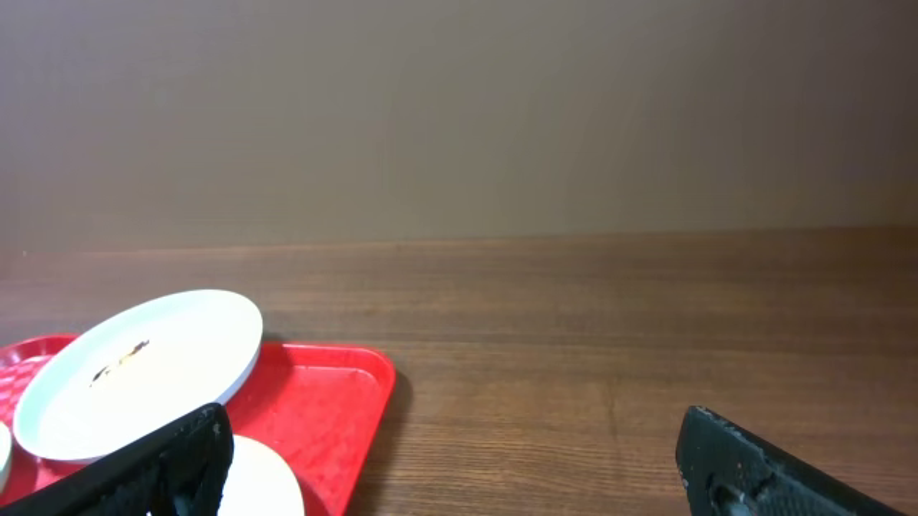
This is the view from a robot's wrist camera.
[INFO] the back plate at [136, 369] sideways distance from gripper: Left 282 mm.
[INFO] end effector to the back plate at [136, 369] axial: 255 mm.
